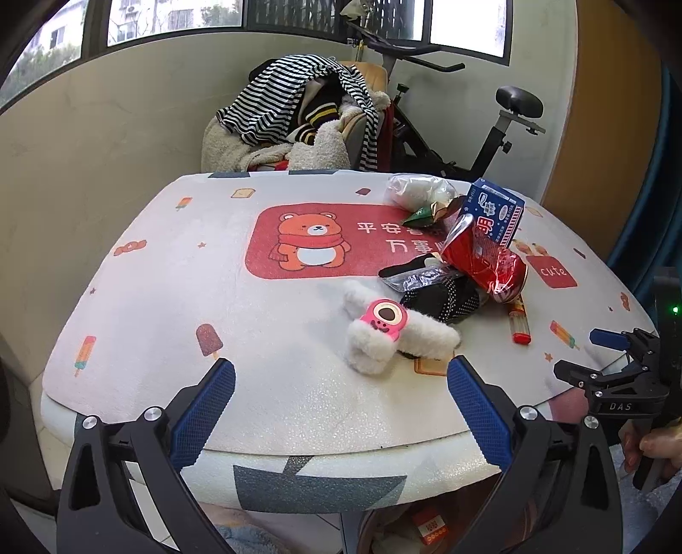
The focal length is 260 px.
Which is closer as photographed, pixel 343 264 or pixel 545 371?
pixel 545 371

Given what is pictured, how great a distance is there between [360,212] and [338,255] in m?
0.120

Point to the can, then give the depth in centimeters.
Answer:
(481, 260), 24.9 centimeters

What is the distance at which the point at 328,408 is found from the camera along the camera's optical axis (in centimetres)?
17.8

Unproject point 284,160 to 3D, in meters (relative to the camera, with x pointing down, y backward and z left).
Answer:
(-0.390, -0.752, 0.174)

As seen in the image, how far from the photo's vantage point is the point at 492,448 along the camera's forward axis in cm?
6.4

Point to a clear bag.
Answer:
(417, 190)

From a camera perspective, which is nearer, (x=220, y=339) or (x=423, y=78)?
(x=220, y=339)

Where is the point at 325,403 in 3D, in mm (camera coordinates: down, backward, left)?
(89, -181, 10)

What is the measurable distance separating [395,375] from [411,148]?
44.82 inches

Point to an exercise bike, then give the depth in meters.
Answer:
(489, 151), 0.839 meters

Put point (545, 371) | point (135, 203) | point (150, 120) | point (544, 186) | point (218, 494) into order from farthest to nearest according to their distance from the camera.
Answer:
1. point (544, 186)
2. point (135, 203)
3. point (150, 120)
4. point (545, 371)
5. point (218, 494)

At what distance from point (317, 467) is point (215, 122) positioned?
1.008 meters

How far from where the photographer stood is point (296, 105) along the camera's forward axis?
0.684 m

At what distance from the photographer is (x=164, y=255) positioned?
0.973 ft

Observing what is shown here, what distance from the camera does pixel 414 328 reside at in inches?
7.43

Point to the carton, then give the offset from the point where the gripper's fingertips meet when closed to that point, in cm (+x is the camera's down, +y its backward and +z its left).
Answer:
(494,217), offset (-11.8, -15.4, -19.8)

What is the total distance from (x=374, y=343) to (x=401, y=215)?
0.277 metres

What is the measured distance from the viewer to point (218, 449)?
0.477 ft

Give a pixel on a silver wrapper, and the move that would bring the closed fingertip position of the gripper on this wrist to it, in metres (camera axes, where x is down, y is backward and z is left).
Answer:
(409, 279), offset (-0.038, -0.101, -0.064)

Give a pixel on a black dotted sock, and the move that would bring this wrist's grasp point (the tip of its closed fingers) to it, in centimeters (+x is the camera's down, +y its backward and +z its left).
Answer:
(443, 294), offset (-2.5, -8.7, -9.2)

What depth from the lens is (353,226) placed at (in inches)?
14.33

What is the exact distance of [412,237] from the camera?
353mm
